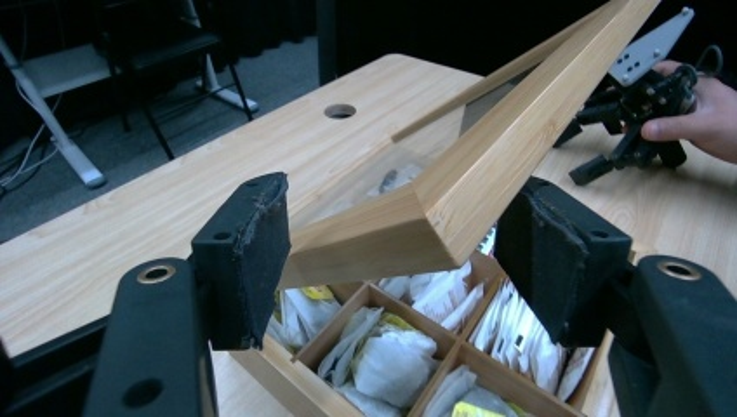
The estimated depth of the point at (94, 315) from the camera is 32 cm.
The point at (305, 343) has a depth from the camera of 24 cm.
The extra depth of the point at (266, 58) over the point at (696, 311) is 246 cm.
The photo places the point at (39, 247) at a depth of 38 cm.
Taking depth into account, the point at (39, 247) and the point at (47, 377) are 42 cm apart.
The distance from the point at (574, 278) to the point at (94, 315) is 38 cm.
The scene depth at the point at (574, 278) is 7 cm.
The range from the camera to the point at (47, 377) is 6 cm.
